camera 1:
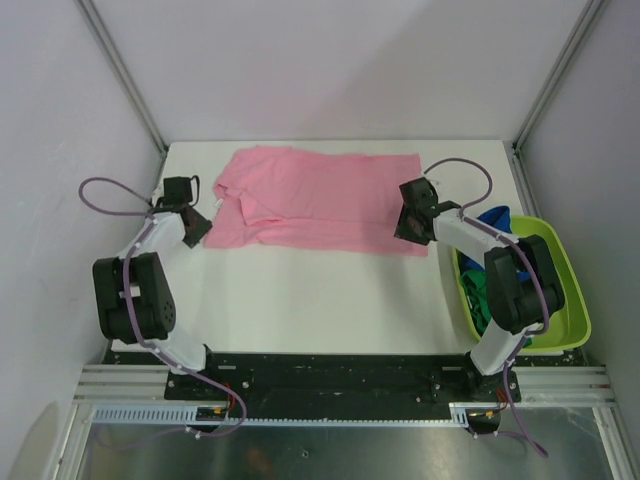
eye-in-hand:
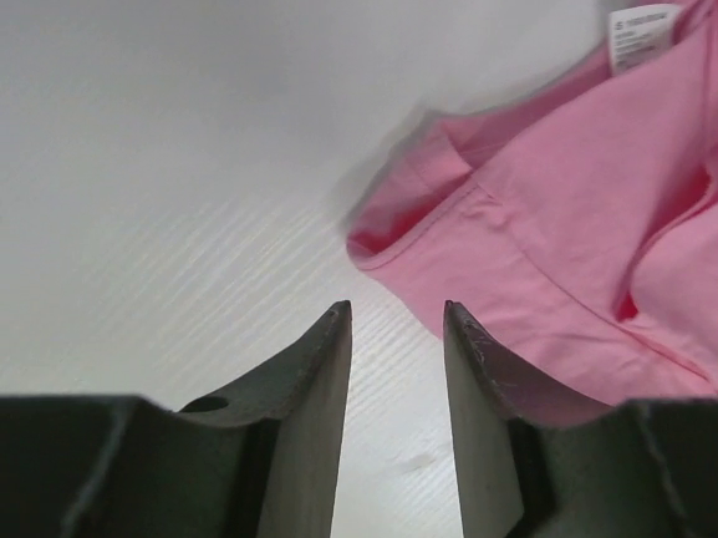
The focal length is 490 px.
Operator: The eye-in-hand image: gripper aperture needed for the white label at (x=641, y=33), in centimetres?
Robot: about 2.7 centimeters
